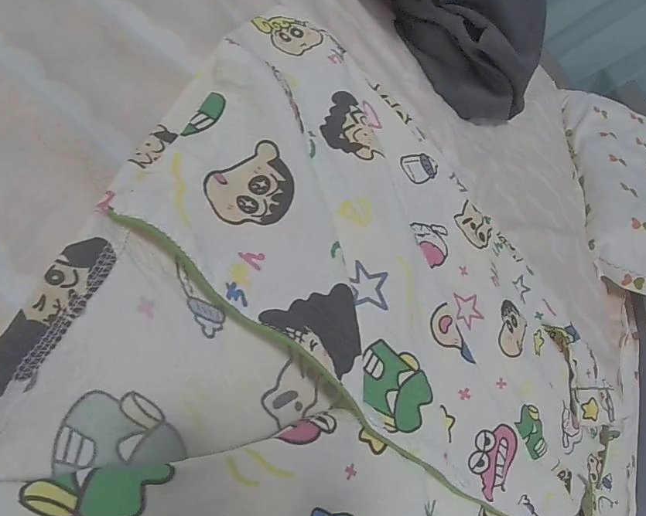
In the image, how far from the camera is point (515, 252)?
1.153 ft

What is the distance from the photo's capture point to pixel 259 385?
15.9cm

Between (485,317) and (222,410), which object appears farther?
(485,317)

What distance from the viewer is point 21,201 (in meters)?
0.127

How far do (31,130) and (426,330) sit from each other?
222mm

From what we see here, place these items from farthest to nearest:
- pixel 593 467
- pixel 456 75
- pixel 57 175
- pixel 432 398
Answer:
pixel 456 75 > pixel 593 467 > pixel 432 398 > pixel 57 175

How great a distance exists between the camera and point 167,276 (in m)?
0.150

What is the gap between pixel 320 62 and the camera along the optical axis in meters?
0.269

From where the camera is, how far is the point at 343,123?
0.822 feet

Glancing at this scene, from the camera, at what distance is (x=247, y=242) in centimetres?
17.6

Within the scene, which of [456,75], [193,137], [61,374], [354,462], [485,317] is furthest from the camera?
[456,75]

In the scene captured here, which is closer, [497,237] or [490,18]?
[497,237]

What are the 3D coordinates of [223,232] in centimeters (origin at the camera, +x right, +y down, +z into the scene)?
(-4.3, -1.2, 17.2)

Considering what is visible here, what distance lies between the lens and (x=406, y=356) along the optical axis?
0.210m

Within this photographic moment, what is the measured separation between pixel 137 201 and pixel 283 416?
0.109 meters

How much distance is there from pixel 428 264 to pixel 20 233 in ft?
0.708

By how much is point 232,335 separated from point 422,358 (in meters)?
0.114

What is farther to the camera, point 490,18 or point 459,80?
point 459,80

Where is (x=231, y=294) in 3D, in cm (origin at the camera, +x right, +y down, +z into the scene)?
(-3.7, 1.4, 16.1)

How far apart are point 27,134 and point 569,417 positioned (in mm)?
429

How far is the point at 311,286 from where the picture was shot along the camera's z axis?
179 millimetres

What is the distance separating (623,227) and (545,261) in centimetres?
36.3

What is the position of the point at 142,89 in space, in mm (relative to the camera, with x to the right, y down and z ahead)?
(-86, -88, 186)
